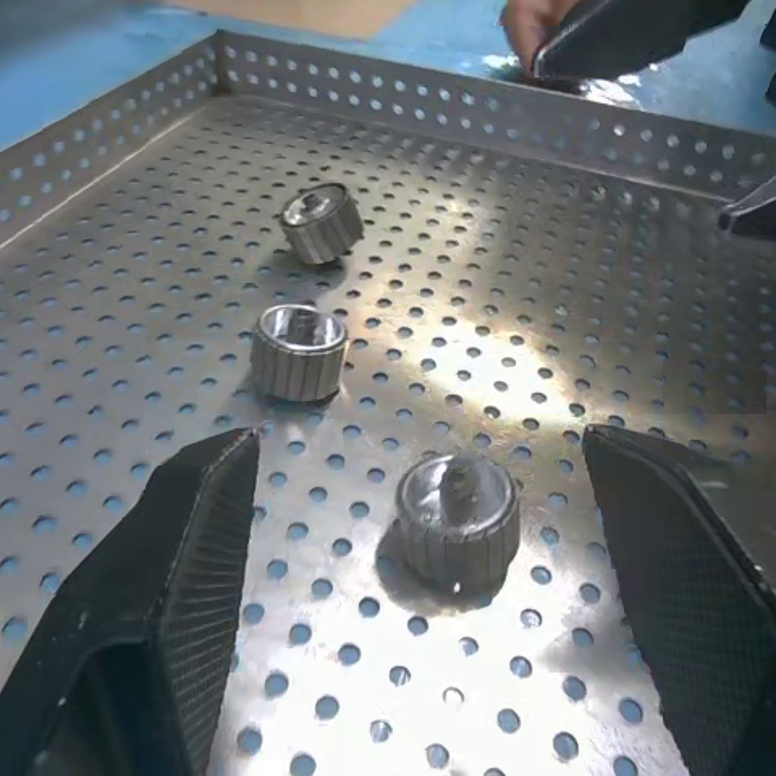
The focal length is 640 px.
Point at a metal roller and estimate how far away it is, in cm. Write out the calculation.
Pixel: (299, 340)
Endpoints: (291, 399), (305, 306)
Size in the image = √((305 − 291)² + (399 − 306)²) = 94 px
True size ≈ 3.5 cm
Distance = focal length × true size ÷ size in the image = 640 × 3.5 ÷ 94 = 23.8 cm
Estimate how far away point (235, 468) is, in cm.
9.1
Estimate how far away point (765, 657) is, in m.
0.06
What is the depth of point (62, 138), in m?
0.32
